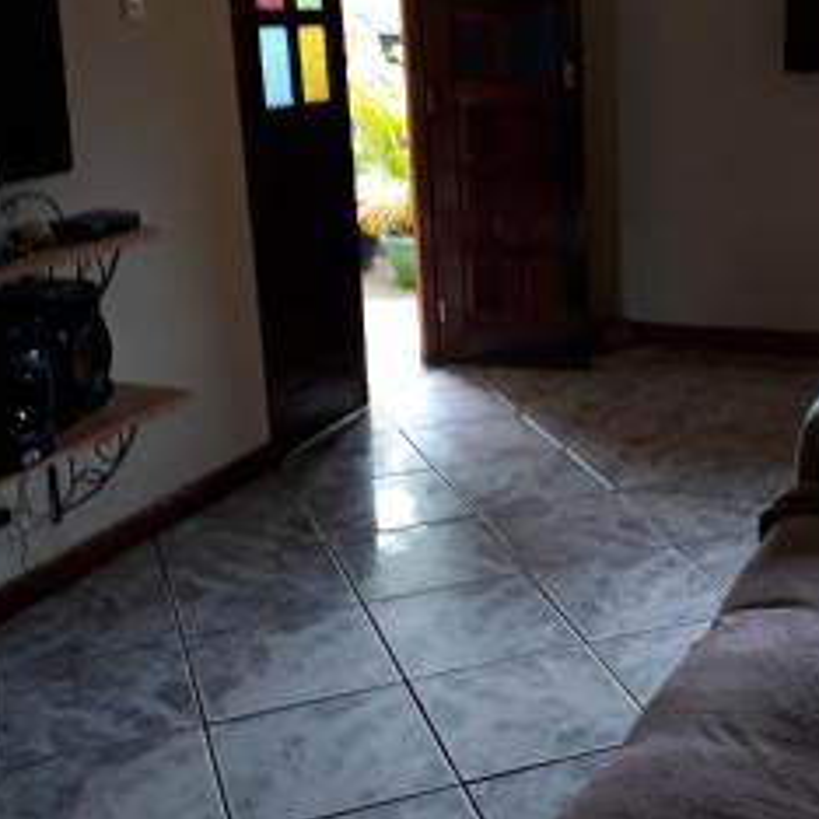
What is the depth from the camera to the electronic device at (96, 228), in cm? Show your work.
Edges: (51, 233), (141, 216)
Real size parallel to the image plane: about 20.8 cm
Size in the image = sqrt((141 - 51)^2 + (233 - 216)^2) = 92 px
Focal length: about 1320 px
Distance = focal length * real size / size in the image = 1320 * 20.8 / 92 = 298.4 cm
